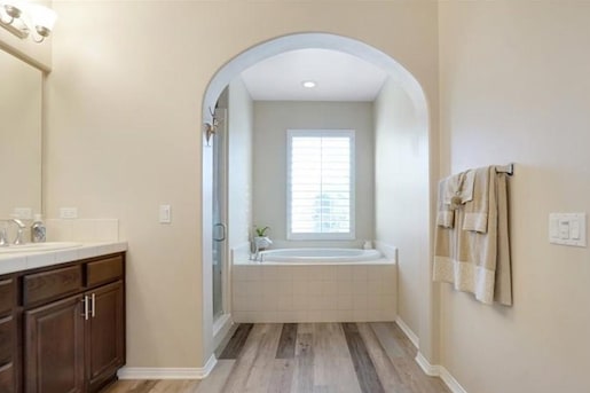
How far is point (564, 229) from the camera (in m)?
1.26
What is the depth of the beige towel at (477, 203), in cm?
177.1
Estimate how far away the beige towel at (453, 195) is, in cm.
205.9
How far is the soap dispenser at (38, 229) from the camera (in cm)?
234.2
